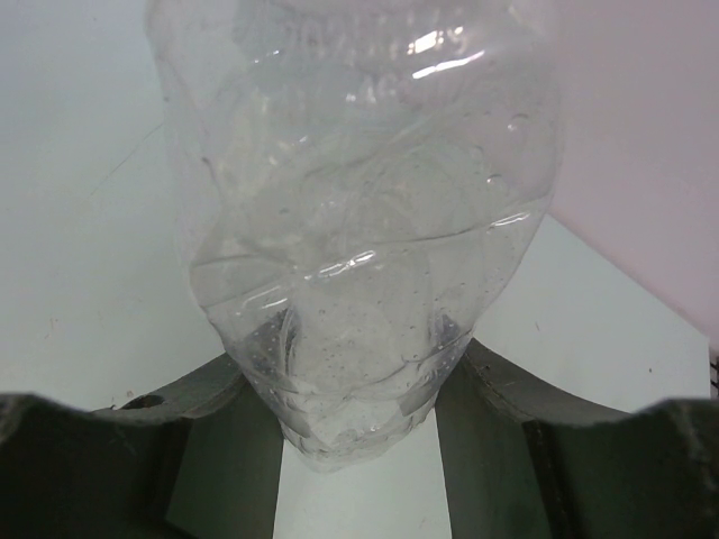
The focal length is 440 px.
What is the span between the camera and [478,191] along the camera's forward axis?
44.1 cm

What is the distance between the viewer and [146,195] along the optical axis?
358mm

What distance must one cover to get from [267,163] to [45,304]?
18.6 centimetres

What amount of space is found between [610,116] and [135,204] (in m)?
0.480

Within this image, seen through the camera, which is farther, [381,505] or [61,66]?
[61,66]

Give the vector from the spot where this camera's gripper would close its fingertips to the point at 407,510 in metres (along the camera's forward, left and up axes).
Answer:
(0.173, -0.033, -0.159)

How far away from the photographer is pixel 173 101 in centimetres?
40.0

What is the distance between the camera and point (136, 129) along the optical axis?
38.4 centimetres

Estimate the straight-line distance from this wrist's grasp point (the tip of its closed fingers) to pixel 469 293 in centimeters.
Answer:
29.4

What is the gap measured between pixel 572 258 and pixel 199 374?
54.3cm

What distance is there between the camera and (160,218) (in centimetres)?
35.4

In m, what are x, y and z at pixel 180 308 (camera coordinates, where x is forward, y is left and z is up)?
(0.326, 0.137, -0.027)

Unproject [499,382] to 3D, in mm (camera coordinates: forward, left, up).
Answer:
(87, -27, -22)

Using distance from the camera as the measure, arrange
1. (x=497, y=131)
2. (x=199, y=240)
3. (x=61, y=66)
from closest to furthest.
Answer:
(x=199, y=240)
(x=61, y=66)
(x=497, y=131)

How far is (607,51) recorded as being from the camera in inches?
17.04

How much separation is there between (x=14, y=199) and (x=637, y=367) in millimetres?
620

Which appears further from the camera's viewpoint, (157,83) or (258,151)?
(157,83)

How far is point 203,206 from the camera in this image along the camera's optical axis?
0.355 meters

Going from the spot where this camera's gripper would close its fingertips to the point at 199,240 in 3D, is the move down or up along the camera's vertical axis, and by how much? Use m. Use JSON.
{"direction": "up", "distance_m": 0.042}

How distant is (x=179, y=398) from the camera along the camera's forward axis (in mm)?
78

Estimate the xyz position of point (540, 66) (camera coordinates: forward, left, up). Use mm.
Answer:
(465, -188, 220)

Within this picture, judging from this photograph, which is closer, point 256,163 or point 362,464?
point 362,464

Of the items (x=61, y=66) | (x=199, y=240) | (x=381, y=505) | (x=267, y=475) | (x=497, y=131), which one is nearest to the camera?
(x=267, y=475)

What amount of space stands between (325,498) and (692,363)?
507 millimetres

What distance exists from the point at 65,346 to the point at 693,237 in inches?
25.15

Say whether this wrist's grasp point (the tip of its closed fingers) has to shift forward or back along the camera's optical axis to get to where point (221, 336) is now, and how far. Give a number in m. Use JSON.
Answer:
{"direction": "forward", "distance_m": 0.179}

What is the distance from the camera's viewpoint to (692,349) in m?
0.562
